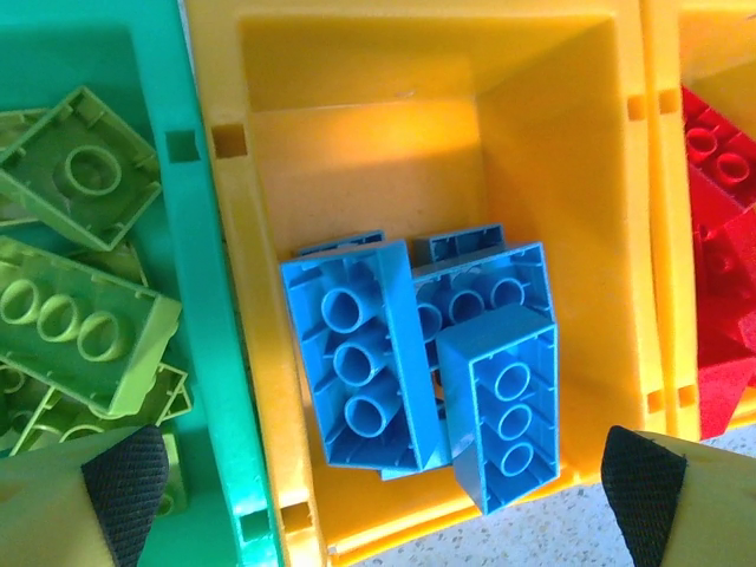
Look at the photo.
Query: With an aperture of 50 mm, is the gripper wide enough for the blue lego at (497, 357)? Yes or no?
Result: yes
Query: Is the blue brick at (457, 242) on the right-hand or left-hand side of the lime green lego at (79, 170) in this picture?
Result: right
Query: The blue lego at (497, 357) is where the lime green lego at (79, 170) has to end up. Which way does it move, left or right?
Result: right
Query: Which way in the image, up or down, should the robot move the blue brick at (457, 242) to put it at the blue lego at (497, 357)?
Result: down
